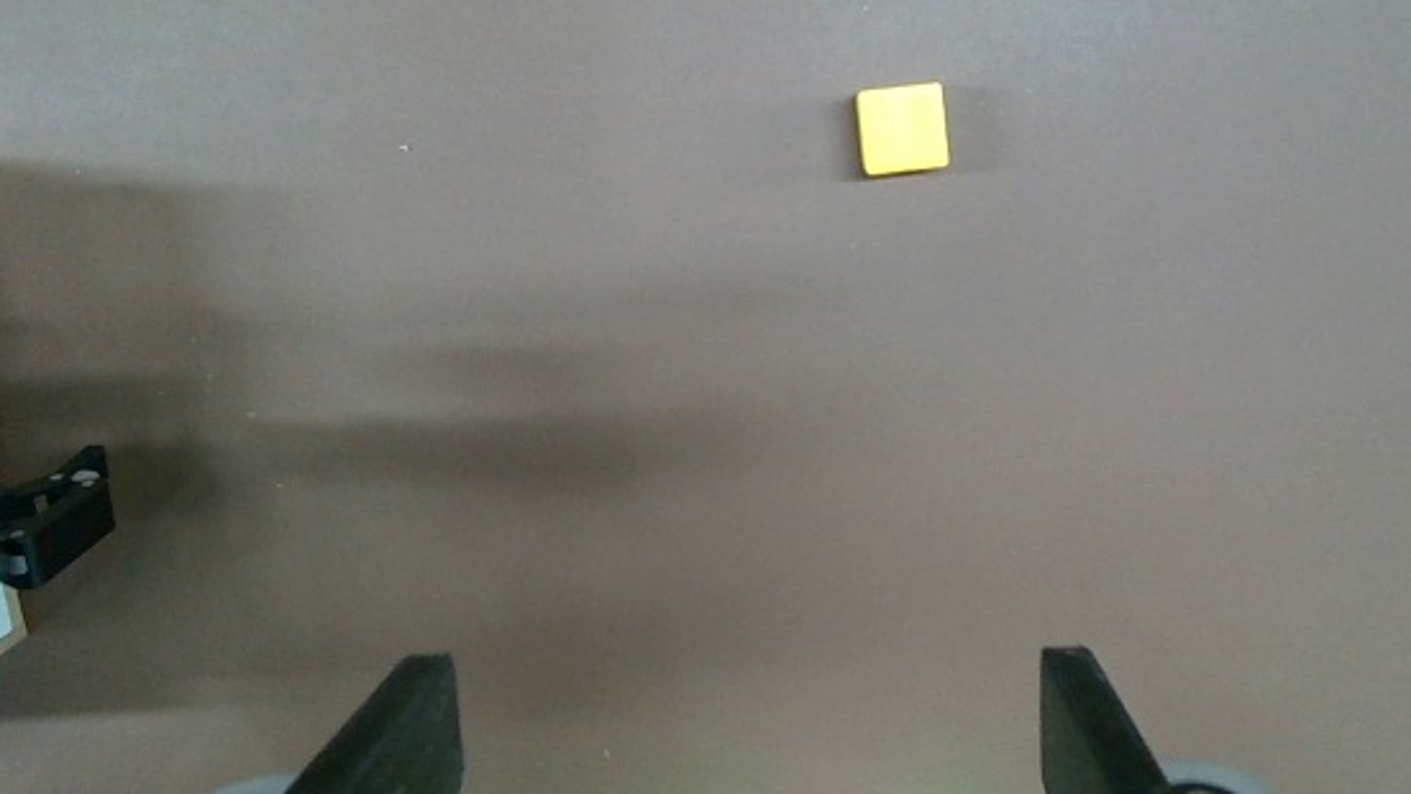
Teleop here, how wide is the block at (x=902, y=116) so I can set the jaws (inches)? Round it.
Somewhere near 2 inches.
Please report the distance between the lens and the block at (x=902, y=116). (Unit: inches) Round it.
Somewhere near 24 inches.
